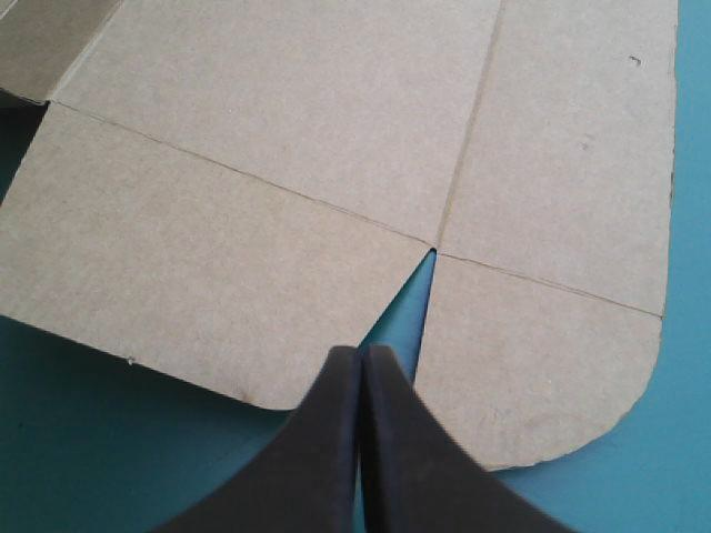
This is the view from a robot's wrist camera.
How far is the notch seen at 406,300 from me, looking through this camera in m?
About 0.235 m.
Okay, pixel 49,334 versus pixel 582,110: which one's closer to the camera?
Pixel 49,334.
Pixel 584,282 to pixel 49,334, how far in m?
About 0.226 m.
distance camera pixel 700,259
Answer in m.
About 0.246 m.
Please give distance of pixel 582,110 from the notch seen at 406,300. Answer in m.
About 0.141 m.
Q: distance between pixel 553,304 and pixel 700,259 in m?
About 0.072 m.
Estimate how far from the lens pixel 108,431 is. Answer in m.
About 0.209 m.
